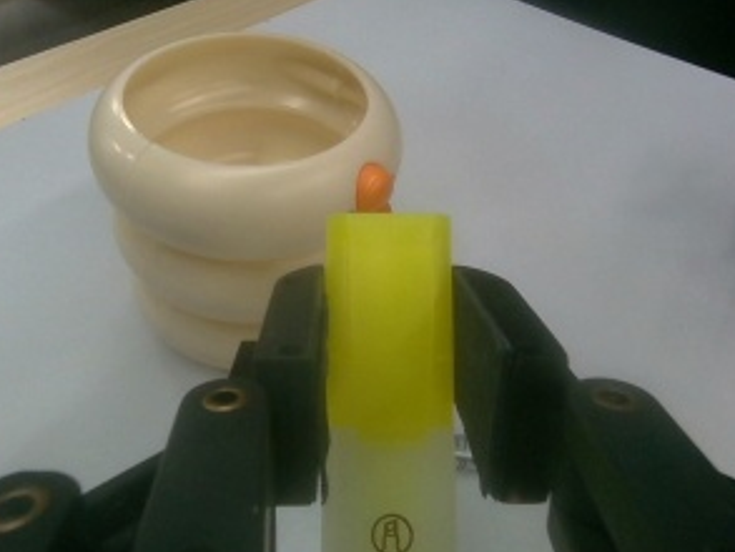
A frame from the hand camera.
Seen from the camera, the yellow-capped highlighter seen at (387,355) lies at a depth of 9 centimetres.
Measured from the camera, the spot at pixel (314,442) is 7 centimetres away.
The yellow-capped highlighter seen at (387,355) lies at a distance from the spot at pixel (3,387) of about 19 centimetres.
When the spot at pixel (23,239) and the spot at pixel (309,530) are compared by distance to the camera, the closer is the spot at pixel (309,530).
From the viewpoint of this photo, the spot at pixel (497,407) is 7 centimetres away.
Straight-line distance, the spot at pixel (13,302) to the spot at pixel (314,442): 21 centimetres.
